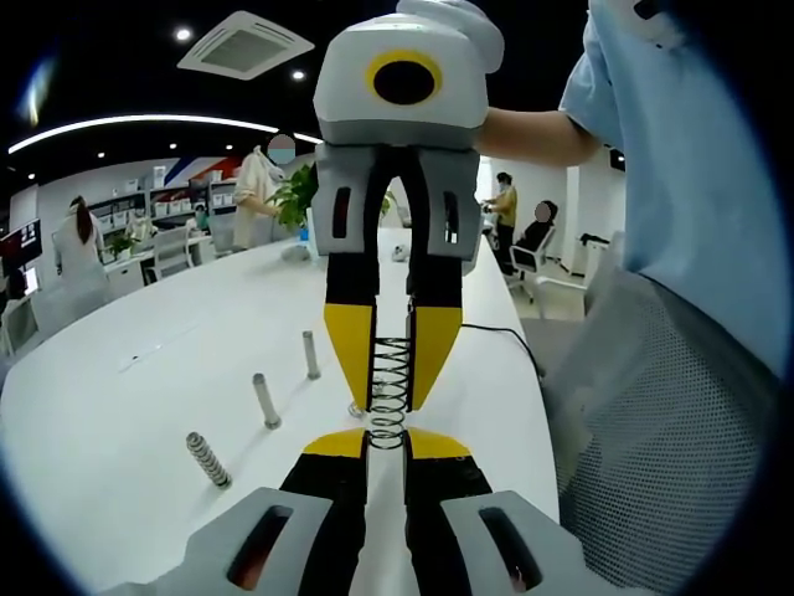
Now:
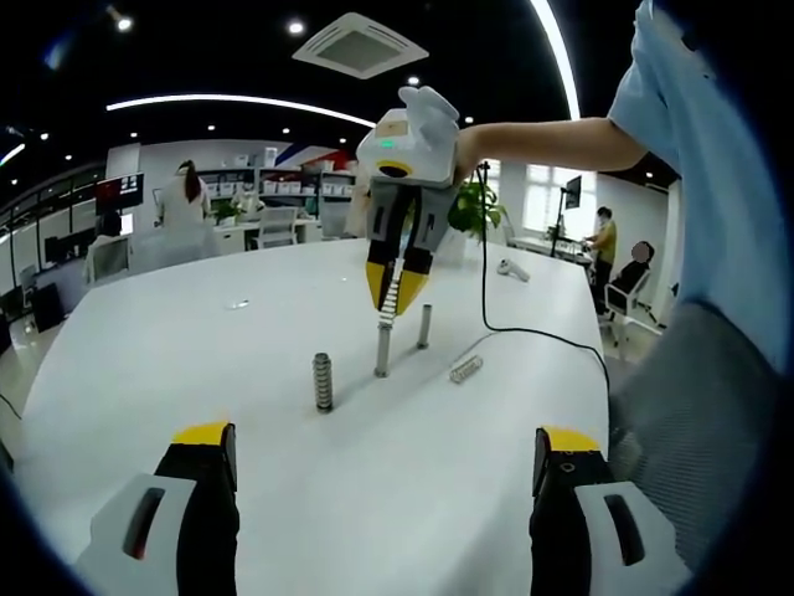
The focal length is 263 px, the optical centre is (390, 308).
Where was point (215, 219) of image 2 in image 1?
[112, 254]
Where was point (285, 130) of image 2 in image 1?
[173, 146]
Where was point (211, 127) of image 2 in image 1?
[101, 154]
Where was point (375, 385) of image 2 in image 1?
[270, 439]
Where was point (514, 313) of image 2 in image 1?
hidden
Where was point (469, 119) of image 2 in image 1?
hidden
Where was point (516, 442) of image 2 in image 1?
hidden
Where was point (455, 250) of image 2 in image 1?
hidden
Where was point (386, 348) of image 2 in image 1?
[267, 396]
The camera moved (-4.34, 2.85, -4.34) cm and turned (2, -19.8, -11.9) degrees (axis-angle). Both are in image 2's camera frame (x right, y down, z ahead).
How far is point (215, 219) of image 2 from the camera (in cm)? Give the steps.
In image 1: (112, 254)
Lens distortion: too large to triangulate
Estimated depth ≈ 285.8 cm
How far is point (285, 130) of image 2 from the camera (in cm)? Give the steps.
In image 1: (173, 146)
Lens distortion: too large to triangulate
Estimated depth ≈ 453.4 cm
